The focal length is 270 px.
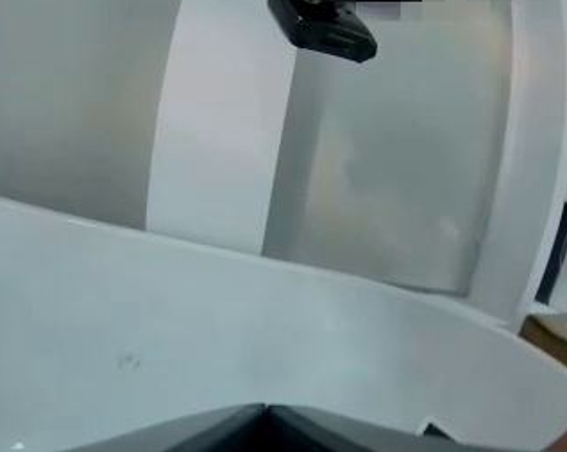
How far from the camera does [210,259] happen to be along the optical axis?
0.395 metres

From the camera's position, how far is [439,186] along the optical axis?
765 millimetres

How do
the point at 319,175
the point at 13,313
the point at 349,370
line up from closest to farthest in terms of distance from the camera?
the point at 13,313, the point at 349,370, the point at 319,175

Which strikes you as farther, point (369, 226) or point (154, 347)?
point (369, 226)

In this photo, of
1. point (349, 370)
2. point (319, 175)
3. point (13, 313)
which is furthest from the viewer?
point (319, 175)

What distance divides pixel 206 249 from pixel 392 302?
340mm

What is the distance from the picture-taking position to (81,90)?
459 millimetres

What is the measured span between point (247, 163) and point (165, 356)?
0.337 metres

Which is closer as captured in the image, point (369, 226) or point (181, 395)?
point (181, 395)

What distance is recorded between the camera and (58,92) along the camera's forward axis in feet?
1.453

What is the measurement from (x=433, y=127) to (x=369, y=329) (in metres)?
0.602

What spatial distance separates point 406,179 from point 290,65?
46.5 centimetres

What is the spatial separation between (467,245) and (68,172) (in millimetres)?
1169

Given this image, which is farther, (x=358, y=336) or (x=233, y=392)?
(x=358, y=336)

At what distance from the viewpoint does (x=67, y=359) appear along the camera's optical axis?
0.308 metres

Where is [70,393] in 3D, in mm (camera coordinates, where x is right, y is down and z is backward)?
(-341, 259, -301)

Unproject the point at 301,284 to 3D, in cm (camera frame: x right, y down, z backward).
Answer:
(3.1, 9.7, -43.8)

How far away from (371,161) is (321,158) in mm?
140

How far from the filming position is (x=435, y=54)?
682 millimetres

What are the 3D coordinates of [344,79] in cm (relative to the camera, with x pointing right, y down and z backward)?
(14.8, -35.5, -62.6)

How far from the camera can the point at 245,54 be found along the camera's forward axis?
15.66 inches

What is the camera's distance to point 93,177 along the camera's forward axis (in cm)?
49.8

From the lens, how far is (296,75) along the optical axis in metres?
0.594
